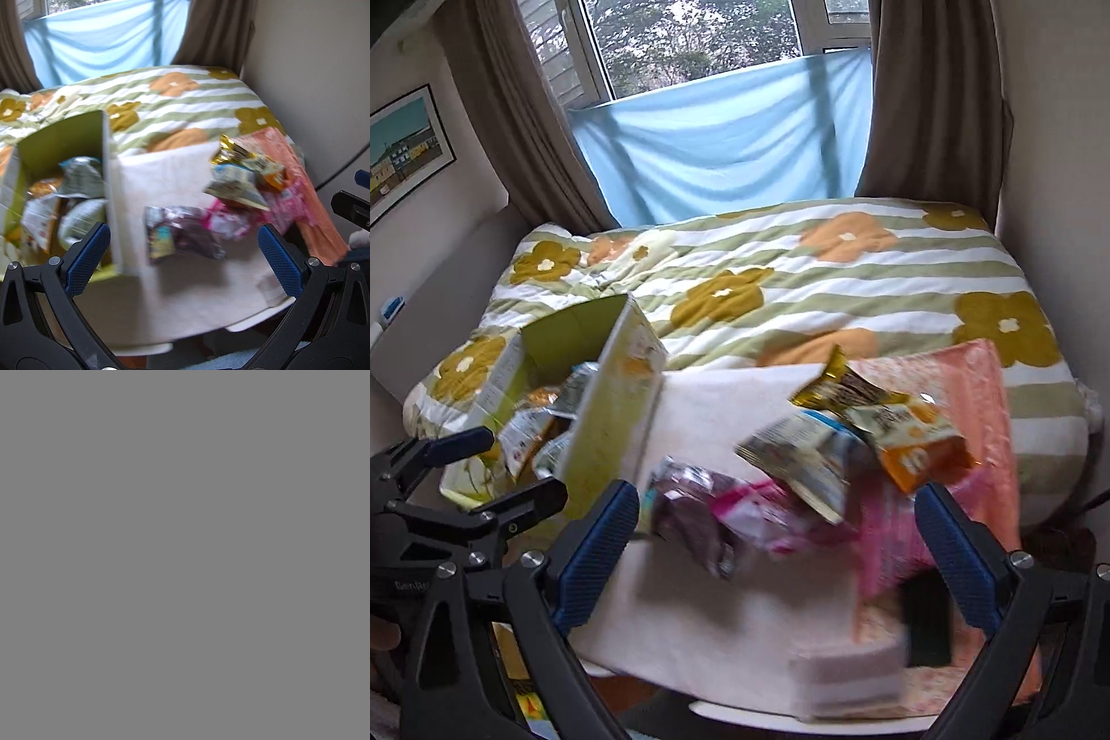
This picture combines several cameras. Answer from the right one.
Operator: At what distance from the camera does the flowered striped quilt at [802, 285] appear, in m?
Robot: Approximately 0.864 m.
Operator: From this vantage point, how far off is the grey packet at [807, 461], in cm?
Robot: Depth: 27.4 cm.
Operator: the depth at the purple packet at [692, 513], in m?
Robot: I'd say 0.282 m.
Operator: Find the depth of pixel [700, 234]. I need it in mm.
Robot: Around 1176 mm.
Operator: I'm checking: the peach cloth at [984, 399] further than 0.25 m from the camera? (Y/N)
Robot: Y
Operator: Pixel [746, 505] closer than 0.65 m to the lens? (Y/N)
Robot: Y
